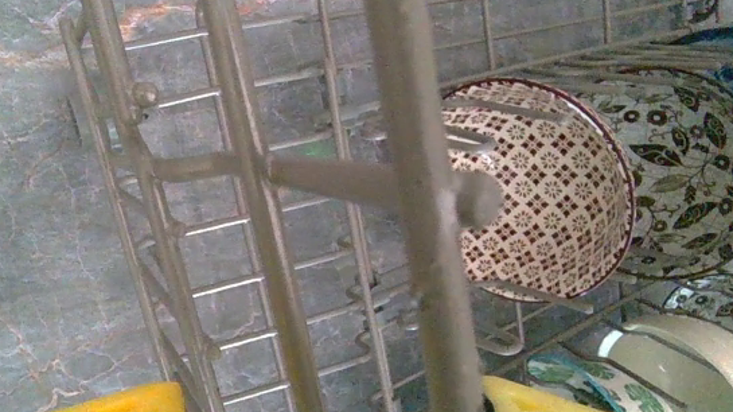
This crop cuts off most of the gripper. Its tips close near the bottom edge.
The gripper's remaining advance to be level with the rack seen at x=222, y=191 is 19.1 centimeters.
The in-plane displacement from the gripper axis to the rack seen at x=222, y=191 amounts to 5.3 centimeters to the left and 4.4 centimeters down.
